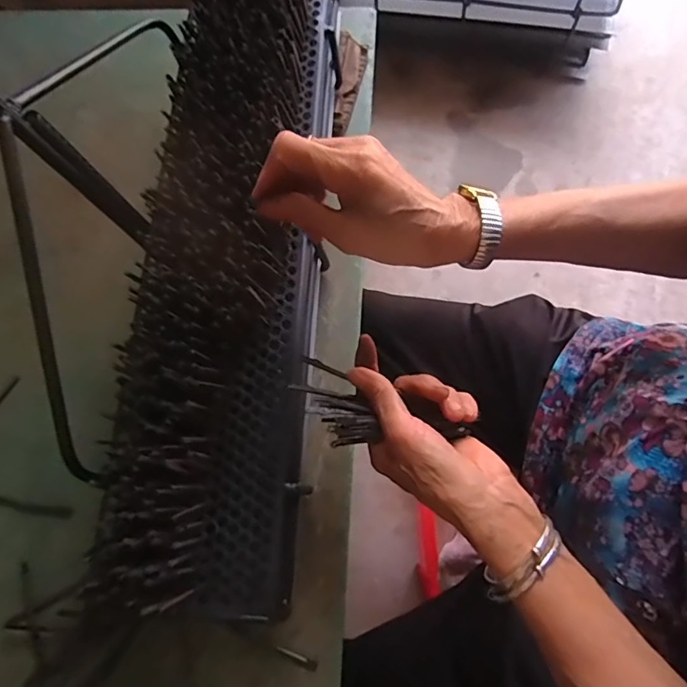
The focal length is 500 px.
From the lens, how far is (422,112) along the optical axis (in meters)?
1.390

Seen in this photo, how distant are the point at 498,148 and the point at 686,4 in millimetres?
645

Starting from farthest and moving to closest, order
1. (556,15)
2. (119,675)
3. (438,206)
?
(556,15)
(119,675)
(438,206)

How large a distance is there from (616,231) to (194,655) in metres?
0.474

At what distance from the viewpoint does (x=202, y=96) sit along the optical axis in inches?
17.30

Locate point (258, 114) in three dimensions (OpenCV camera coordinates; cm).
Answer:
(-7.1, -19.5, 42.5)

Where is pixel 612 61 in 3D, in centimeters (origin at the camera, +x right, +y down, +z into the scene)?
(68.2, -71.2, 121.5)

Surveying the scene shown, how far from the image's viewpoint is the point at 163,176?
429mm

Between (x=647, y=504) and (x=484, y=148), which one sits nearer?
(x=647, y=504)

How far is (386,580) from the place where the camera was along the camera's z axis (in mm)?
995

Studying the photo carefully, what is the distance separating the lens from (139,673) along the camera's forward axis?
1.424 ft

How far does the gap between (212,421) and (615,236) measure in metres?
0.336

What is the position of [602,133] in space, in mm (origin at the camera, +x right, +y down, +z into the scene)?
(661, -536, 1234)

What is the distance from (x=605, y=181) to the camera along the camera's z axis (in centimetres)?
118.3

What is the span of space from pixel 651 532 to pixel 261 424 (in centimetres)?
29.2

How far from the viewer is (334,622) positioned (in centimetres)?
43.6

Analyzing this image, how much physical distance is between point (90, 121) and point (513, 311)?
0.540 meters

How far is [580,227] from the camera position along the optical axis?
351 millimetres

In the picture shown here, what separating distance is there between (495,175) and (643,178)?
36.3cm

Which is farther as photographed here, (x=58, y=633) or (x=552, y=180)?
(x=552, y=180)

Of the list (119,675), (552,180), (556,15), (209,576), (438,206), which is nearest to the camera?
(438,206)

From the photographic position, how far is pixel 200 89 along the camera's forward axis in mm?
442
